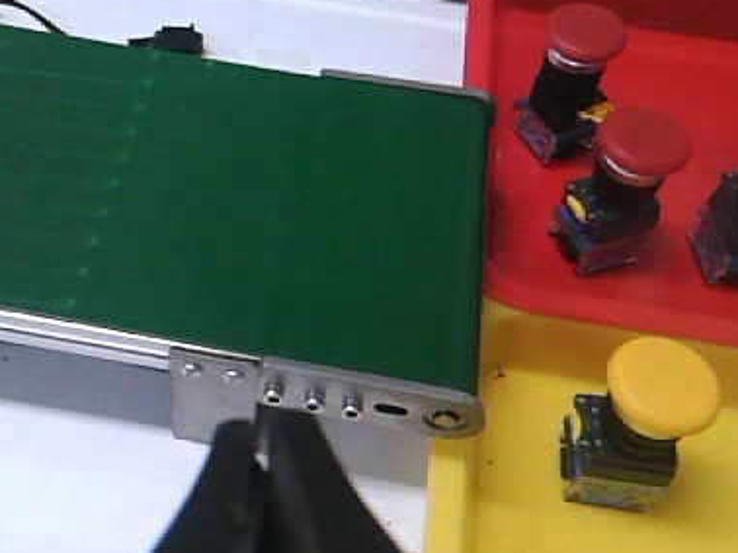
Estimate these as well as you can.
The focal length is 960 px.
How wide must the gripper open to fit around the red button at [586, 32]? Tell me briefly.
I'd say 1.4 inches.
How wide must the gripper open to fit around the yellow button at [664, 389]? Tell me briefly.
I'd say 1.4 inches.
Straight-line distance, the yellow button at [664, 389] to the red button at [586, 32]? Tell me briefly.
It's about 7.3 inches.
